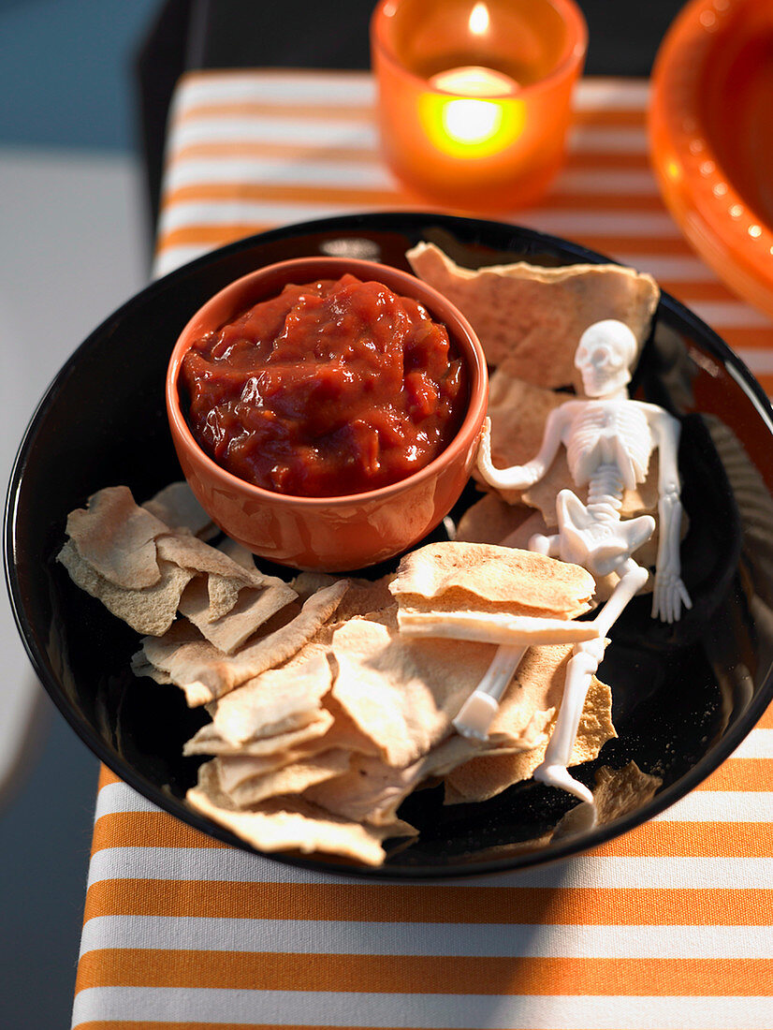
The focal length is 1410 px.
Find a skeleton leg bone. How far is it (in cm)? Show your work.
Location: (581, 684)
Edges: (550, 785), (629, 558)
Span in the image = √((629 − 550)² + (785 − 558)²) = 240 px
Actual span ≈ 7.4 cm
Distance = focal length × actual span / span in the image = 1410 × 7.4 / 240 = 43.5 cm
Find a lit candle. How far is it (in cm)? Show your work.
Location: (471, 111)
Edges: (422, 110), (522, 119)
Span in the image = √((522 − 422)² + (119 − 110)²) = 100 px
Actual span ≈ 4.1 cm
Distance = focal length × actual span / span in the image = 1410 × 4.1 / 100 = 57.8 cm
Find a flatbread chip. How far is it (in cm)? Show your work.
Location: (538, 309)
Edges: (415, 272), (649, 321)
Span in the image = √((649 − 415)² + (321 − 272)²) = 239 px
Actual span ≈ 8.7 cm
Distance = focal length × actual span / span in the image = 1410 × 8.7 / 239 = 51.3 cm
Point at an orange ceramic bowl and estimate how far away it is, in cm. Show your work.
Location: (348, 514)
Edges: (314, 257), (339, 569)
Span in the image = √((339 − 314)² + (569 − 257)²) = 313 px
Actual span ≈ 10.1 cm
Distance = focal length × actual span / span in the image = 1410 × 10.1 / 313 = 45.5 cm
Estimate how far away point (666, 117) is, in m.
0.584
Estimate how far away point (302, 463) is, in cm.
44.1
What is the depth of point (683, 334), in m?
0.520
